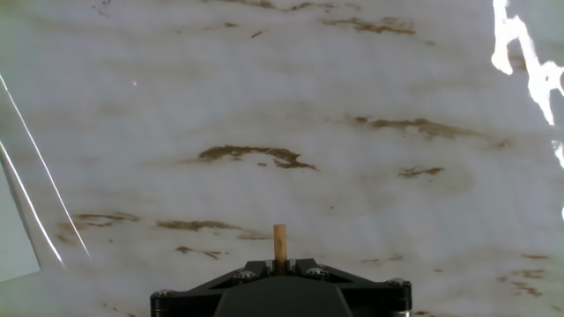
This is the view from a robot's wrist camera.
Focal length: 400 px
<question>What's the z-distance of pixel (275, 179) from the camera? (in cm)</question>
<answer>37.8 centimeters.</answer>
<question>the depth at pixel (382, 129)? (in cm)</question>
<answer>38.3 centimeters.</answer>
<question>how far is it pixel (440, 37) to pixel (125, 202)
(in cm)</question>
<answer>33.2 centimeters.</answer>
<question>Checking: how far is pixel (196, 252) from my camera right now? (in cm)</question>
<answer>37.7 centimeters.</answer>
